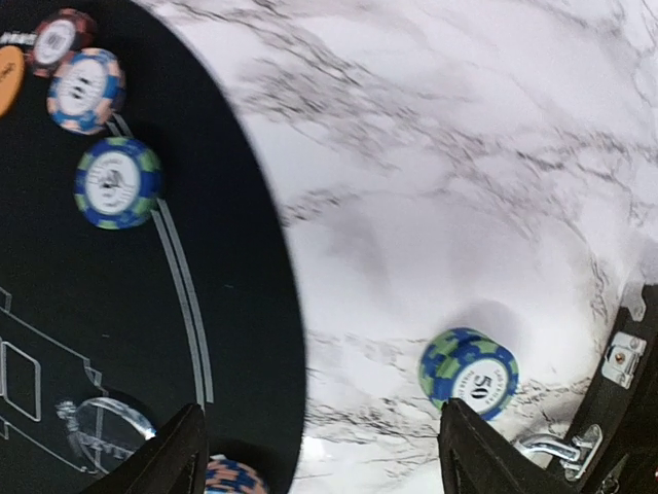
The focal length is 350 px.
Q1. So how far away from us is the spot at pixel (108,326) in this picture? A rough figure will do. Tell me briefly.
A1. Depth: 15 cm.

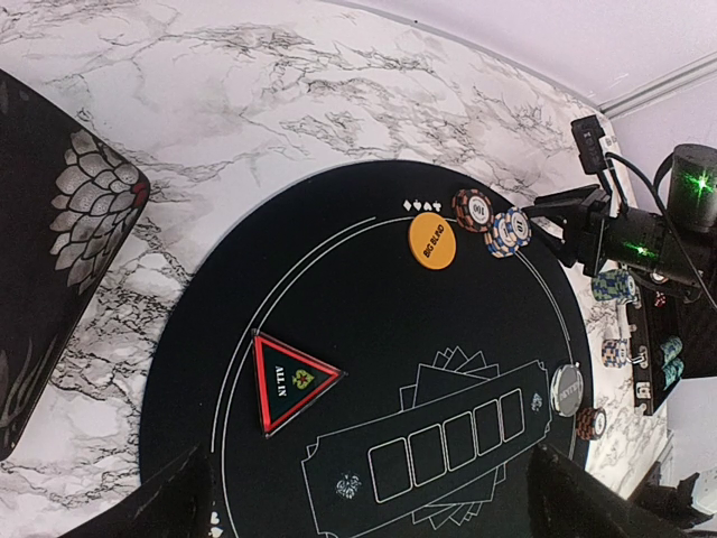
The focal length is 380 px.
Q2. So how far away from us is the spot at pixel (222,74) in this picture? A rough figure will do. Tell me briefly.
A2. Depth: 25 cm.

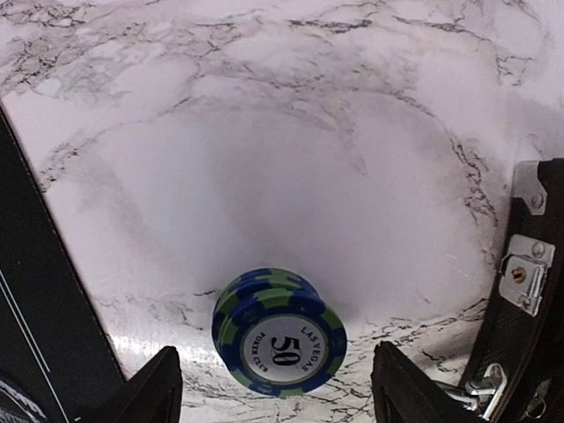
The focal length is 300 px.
Q3. So how far away from us is the spot at pixel (294,309) in this picture? A rough figure will do. Tell me briefly.
A3. Depth: 9 cm.

